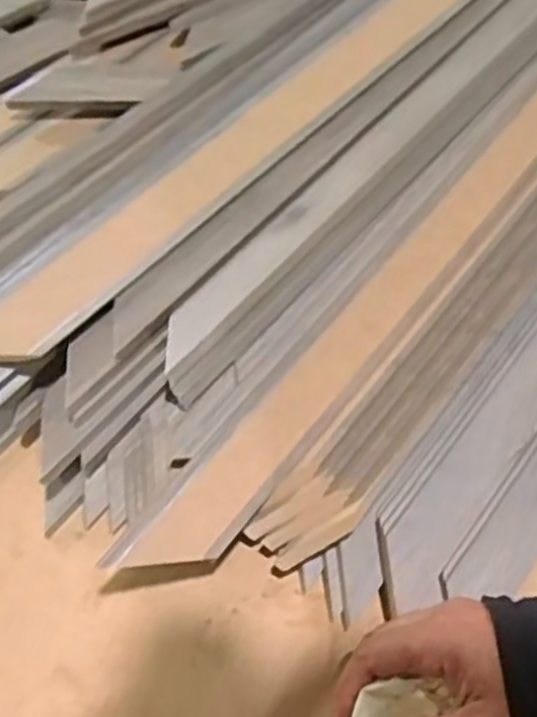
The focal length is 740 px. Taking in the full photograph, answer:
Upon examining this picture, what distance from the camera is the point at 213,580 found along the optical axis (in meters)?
0.430

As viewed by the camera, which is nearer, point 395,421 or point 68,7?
point 395,421

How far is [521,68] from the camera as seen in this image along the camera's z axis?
0.558 meters

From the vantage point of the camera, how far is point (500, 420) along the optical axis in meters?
0.436

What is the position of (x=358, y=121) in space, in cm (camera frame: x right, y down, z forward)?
(6.3, -15.9, 52.1)

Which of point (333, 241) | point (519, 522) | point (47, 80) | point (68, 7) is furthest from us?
point (68, 7)

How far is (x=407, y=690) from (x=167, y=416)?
0.199 meters

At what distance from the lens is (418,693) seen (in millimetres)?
340

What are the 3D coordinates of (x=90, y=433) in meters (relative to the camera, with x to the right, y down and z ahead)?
(-0.102, 0.046, 0.444)

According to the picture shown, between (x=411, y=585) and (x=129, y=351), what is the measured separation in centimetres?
21.0

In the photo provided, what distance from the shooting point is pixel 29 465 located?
482 millimetres

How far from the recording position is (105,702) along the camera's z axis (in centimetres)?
39.8

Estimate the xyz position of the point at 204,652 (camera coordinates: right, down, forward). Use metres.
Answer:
(-0.035, 0.166, 0.409)

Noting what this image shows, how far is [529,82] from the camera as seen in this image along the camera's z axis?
55.7 cm

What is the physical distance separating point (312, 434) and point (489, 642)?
0.152 m

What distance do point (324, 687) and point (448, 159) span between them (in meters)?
0.351

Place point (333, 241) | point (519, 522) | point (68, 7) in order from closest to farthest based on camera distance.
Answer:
1. point (519, 522)
2. point (333, 241)
3. point (68, 7)

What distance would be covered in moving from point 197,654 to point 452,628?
151mm

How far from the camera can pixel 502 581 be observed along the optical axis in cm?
40.4

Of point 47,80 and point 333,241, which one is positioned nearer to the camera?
point 333,241

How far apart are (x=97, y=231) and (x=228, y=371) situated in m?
0.115

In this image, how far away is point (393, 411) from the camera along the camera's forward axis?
42.3 centimetres
